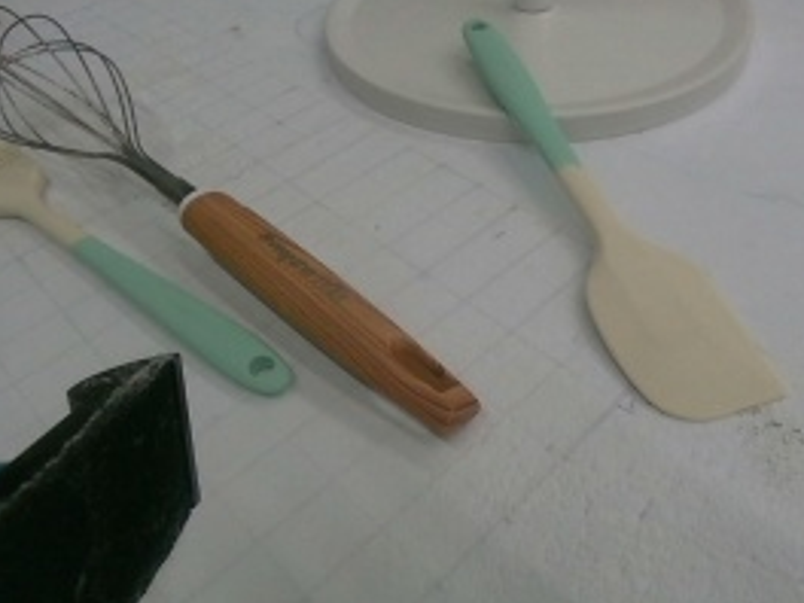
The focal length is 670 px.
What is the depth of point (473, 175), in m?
0.26
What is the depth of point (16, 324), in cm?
21.9
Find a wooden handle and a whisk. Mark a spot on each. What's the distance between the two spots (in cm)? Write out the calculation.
Wooden handle: at (312, 296), depth: about 19.3 cm
Whisk: at (53, 105), depth: about 31.3 cm
Difference across the image: about 17.8 cm
Depth difference = 31.3 - 19.3 = 12.0 cm
Straight-line distance = sqrt(difference across the image^2 + depth difference^2) = sqrt(17.8^2 + 12.0^2) = 21.5 cm
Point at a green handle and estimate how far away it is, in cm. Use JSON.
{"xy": [217, 339], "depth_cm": 20.3}
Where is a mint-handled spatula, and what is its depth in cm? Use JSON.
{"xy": [683, 348], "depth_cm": 19.5}
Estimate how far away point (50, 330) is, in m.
0.22
